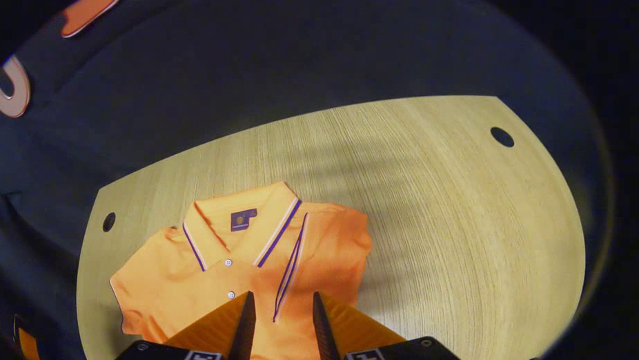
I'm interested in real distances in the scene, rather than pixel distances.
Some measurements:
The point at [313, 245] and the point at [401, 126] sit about 24 centimetres from each other.
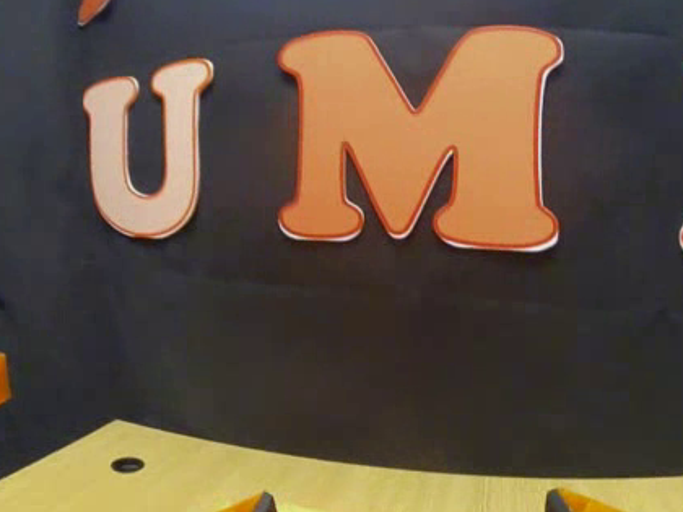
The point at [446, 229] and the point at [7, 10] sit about 98 centimetres from each other.
